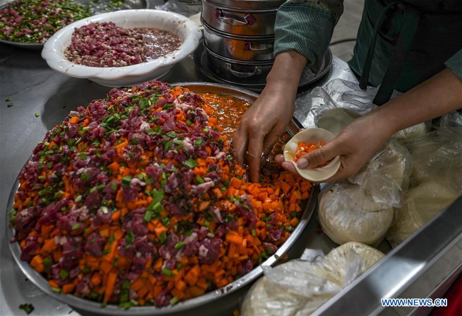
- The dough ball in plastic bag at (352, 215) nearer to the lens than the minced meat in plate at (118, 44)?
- Yes
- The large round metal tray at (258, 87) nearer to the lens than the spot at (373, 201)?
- No
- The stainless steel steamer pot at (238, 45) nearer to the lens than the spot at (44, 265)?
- No
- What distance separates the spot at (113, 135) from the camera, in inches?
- The depth is 23.5 in.
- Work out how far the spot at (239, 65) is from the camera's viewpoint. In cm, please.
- 86.4 cm or so.
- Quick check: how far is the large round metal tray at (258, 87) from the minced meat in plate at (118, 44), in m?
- About 0.326 m, straight-line.
